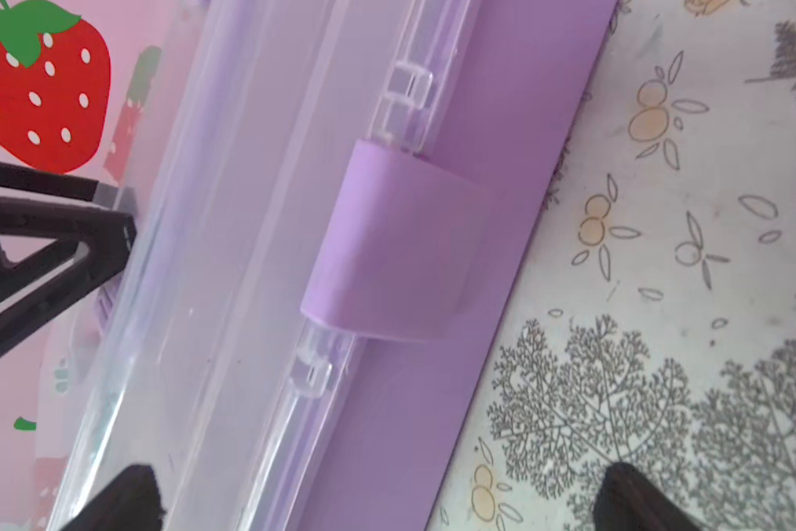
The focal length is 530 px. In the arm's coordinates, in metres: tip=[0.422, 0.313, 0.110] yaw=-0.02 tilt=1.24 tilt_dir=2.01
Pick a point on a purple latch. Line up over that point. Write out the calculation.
Purple latch: at (393, 250)
Spot straight below the gripper: (646, 507)
Error right in the picture ≈ -0.018 m
Error up in the picture ≈ 0.059 m
Picture right, in the arm's axes = (cos(yaw), sin(yaw)) = (cos(-0.02), sin(-0.02)) = (1.000, -0.020)
Picture up, in the arm's axes = (-sin(yaw), cos(yaw)) = (0.020, 1.000)
Move = error right × picture right + error up × picture up = -0.018 × (1.000, -0.020) + 0.059 × (0.020, 1.000) = (-0.017, 0.059) m
New position = tip + move = (0.422, 0.313) + (-0.017, 0.059) = (0.405, 0.372) m
Distance to move = √((-0.017)² + 0.059²) = 0.061 m
Lined up before moving (within 0.02 m)? 0.061 ≥ 0.02, so no
